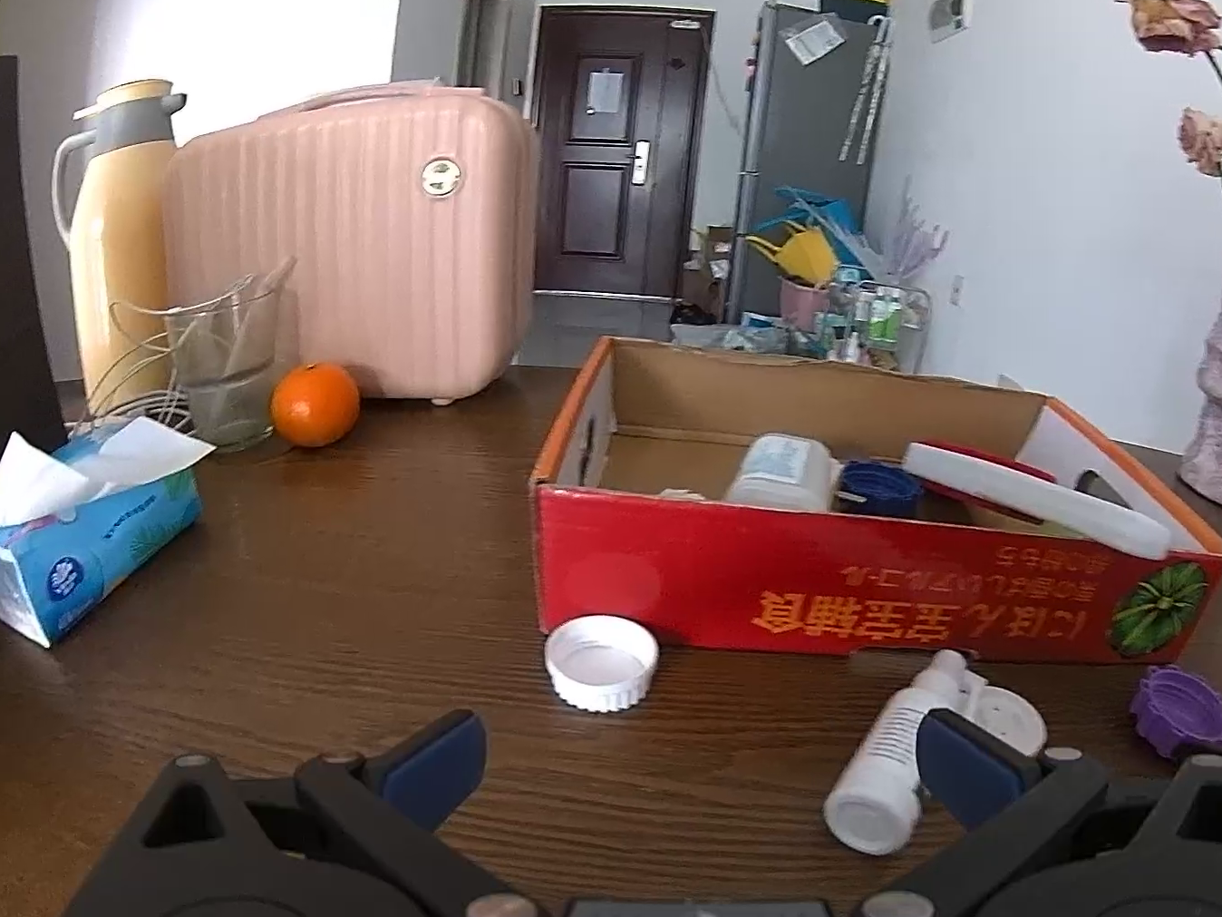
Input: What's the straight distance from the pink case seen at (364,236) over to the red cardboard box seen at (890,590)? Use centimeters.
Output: 41.3cm
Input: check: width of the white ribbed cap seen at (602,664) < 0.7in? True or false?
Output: false
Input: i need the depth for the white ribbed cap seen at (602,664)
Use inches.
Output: 9.8in
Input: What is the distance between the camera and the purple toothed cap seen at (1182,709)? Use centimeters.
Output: 23.8cm
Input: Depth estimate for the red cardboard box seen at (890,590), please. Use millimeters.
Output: 262mm
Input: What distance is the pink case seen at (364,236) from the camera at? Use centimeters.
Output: 39.6cm
